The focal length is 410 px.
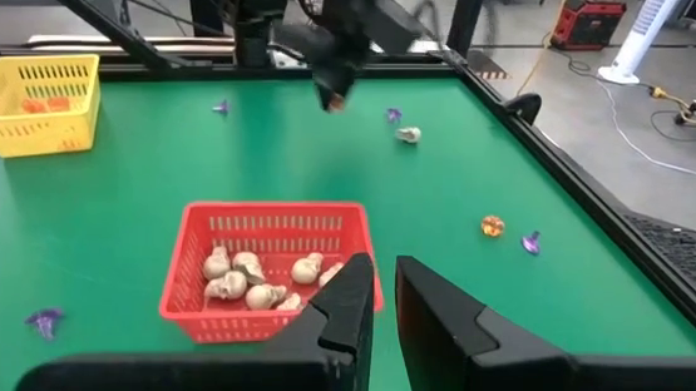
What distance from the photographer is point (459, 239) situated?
1.412ft

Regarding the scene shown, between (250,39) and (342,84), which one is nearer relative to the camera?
(342,84)

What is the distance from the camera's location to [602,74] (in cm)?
307.8

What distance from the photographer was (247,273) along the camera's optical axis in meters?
0.346

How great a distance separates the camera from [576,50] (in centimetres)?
346.9

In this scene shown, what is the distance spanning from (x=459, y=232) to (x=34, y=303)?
1.284 feet

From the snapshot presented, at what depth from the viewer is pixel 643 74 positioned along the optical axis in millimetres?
3158

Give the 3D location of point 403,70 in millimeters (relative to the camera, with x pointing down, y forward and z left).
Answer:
(-219, 719, -97)

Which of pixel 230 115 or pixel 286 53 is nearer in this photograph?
pixel 230 115

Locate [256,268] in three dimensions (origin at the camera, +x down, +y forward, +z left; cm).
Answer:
(6.3, 35.0, 7.9)

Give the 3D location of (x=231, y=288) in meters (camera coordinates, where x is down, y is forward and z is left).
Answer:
(0.077, 0.331, 0.096)

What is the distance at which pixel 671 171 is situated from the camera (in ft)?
7.127

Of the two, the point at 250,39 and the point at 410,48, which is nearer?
the point at 410,48

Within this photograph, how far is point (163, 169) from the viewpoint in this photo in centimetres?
46.2

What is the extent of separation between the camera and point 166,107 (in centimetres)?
56.6

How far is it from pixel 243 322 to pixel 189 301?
55 millimetres

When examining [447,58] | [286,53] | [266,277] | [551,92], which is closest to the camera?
[266,277]

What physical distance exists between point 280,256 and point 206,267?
67 millimetres

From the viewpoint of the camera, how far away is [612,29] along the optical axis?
3.388 metres

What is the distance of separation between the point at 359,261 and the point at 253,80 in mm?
614

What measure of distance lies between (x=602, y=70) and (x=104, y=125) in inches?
139.82

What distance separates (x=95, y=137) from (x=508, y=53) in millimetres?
3281

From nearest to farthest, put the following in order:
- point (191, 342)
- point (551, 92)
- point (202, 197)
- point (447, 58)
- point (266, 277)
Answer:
point (191, 342) → point (266, 277) → point (202, 197) → point (447, 58) → point (551, 92)
